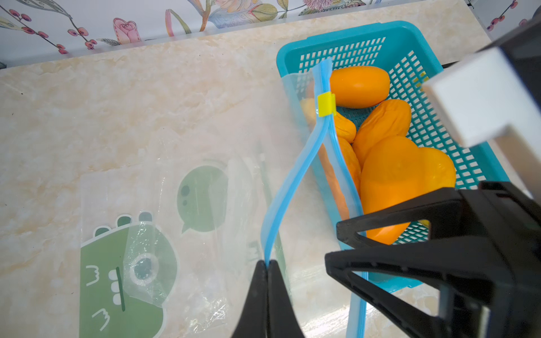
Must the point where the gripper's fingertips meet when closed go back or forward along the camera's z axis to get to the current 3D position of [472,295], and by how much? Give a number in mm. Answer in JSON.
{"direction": "back", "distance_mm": 19}

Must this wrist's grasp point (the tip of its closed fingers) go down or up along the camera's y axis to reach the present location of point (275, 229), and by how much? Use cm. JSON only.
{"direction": "up", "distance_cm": 1.9}

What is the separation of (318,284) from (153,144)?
369 millimetres

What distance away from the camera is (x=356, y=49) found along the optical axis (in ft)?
1.128

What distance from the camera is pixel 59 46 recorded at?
0.396 metres

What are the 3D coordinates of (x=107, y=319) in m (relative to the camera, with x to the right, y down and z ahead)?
(-0.238, 0.215, 0.280)

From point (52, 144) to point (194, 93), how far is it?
0.861 feet

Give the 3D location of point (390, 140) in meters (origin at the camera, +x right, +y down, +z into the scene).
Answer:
(0.172, -0.032, 0.266)

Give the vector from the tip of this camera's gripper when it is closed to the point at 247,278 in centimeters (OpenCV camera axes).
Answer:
(-3.3, 12.2, 21.1)

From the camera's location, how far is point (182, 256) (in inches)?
12.12

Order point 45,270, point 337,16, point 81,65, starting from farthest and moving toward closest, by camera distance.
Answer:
point 337,16 > point 81,65 > point 45,270

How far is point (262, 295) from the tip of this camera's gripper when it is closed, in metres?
0.025

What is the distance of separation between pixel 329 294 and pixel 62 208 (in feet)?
1.507

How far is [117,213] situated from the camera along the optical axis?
318 mm

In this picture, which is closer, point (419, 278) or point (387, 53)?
point (419, 278)

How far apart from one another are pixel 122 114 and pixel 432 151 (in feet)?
1.715

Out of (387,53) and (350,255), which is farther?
(387,53)

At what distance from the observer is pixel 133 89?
1.234 feet

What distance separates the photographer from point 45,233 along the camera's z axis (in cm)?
30.4

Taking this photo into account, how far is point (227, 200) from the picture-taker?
0.335 m

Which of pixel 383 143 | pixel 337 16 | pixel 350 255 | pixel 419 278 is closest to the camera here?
pixel 419 278

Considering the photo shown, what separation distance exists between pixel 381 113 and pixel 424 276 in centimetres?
30.2

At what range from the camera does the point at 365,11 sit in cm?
47.6

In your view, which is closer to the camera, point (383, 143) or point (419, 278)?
point (419, 278)

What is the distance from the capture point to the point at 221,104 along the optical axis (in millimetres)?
380

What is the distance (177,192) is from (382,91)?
397mm

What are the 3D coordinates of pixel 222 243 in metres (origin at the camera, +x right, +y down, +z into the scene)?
(-0.076, 0.123, 0.317)
